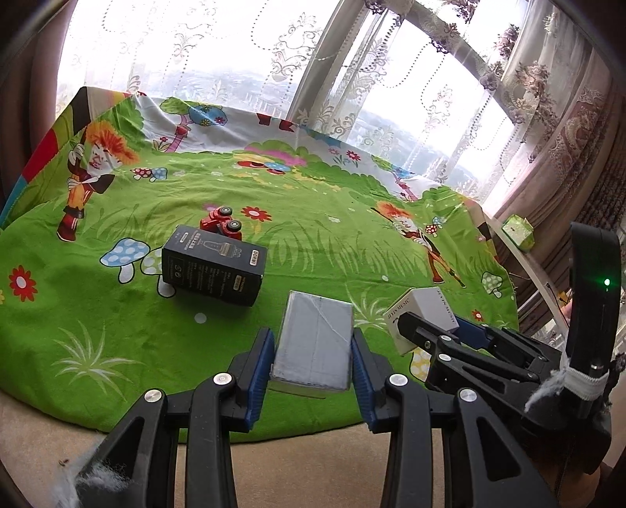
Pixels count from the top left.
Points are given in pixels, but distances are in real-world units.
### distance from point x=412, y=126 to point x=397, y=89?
Approximately 13.4 cm

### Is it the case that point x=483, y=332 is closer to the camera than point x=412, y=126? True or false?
True

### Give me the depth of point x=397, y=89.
Approximately 50.5 cm

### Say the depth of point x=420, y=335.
Approximately 14.4 cm

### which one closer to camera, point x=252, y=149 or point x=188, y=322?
Point x=188, y=322

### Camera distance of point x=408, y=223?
Approximately 49.9 cm

